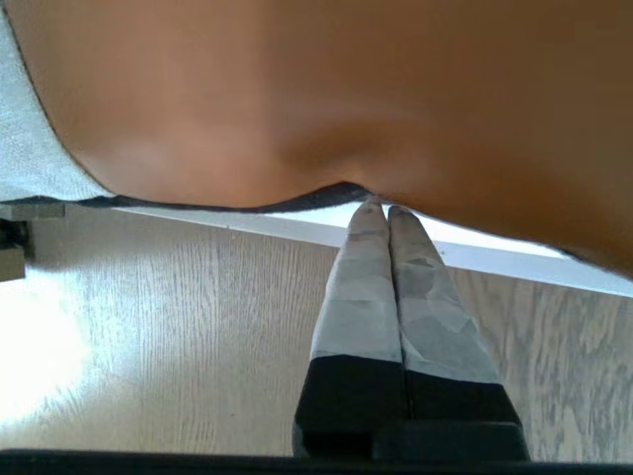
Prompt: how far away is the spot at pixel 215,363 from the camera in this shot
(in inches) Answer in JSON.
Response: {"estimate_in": 16.4}

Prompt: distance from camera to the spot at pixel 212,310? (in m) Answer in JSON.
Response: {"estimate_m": 0.408}

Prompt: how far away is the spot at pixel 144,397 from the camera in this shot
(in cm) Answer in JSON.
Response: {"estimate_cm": 49.6}

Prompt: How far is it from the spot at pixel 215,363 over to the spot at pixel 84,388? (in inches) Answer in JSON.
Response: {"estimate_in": 10.9}

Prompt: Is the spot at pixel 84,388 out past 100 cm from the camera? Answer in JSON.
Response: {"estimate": false}

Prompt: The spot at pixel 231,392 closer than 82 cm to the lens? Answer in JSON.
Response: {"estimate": true}

